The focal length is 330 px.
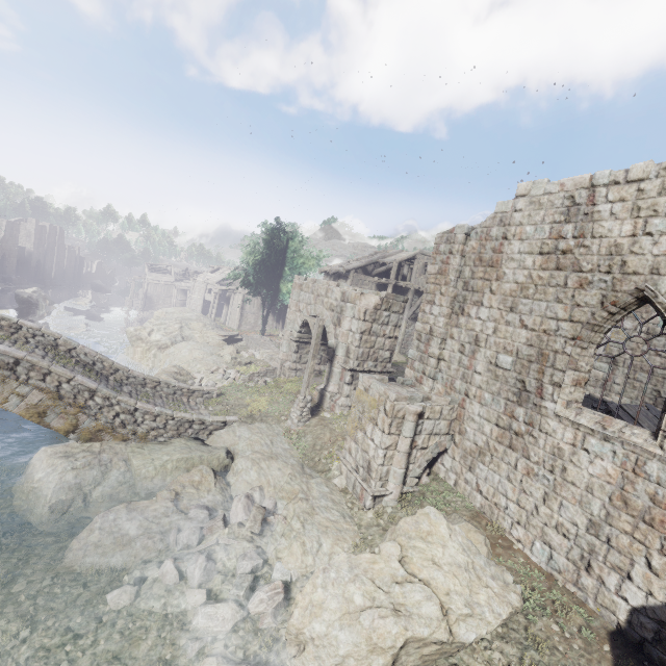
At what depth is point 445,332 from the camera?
37.8 ft

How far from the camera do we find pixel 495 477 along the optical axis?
9500 millimetres

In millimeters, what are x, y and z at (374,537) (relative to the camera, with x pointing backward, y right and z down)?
(-9211, 1137, 5656)

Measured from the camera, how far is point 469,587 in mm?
6289

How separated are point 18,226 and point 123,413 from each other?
75043 millimetres

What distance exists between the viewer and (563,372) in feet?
27.5

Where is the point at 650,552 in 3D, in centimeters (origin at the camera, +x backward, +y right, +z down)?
(-657, 628, 432)

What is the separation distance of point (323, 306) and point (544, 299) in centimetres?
1104

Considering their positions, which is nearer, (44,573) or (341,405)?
(44,573)

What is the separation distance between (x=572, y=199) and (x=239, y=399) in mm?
15995

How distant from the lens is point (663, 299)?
6.85 metres

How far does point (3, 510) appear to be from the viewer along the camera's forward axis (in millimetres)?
9742

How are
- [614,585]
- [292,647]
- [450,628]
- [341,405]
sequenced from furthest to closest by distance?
[341,405]
[614,585]
[292,647]
[450,628]

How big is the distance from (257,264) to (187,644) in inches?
1204

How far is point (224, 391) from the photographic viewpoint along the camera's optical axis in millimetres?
18812

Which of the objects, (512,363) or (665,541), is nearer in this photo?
(665,541)

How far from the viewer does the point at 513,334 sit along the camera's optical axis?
9.59 metres

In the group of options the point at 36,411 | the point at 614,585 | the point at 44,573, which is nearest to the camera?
the point at 614,585

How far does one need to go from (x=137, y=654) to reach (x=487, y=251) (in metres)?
13.1

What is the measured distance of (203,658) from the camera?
638cm

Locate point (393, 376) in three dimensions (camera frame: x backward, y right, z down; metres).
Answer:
(-21.42, 3.92, 2.78)

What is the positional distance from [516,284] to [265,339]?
82.6ft

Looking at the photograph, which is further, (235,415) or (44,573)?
(235,415)
